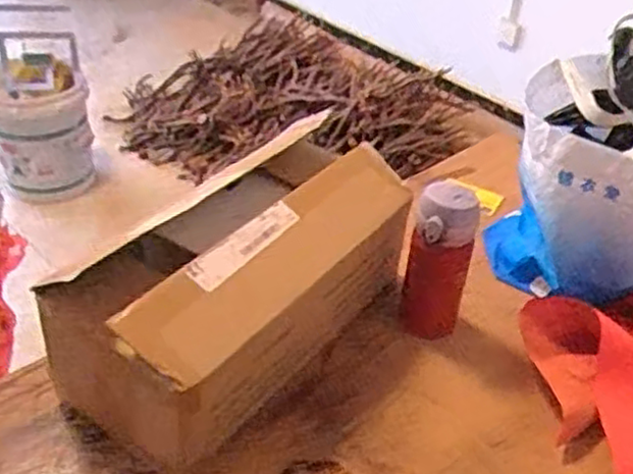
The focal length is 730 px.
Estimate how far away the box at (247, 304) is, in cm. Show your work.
Edges: (65, 404), (407, 186)
Physical size ≈ 39.7 cm
Apparent size = √((407 − 65)² + (404 − 186)²) = 406 px
Distance from the camera = focal length × physical size ÷ apparent size = 730 × 39.7 ÷ 406 = 71.4 cm
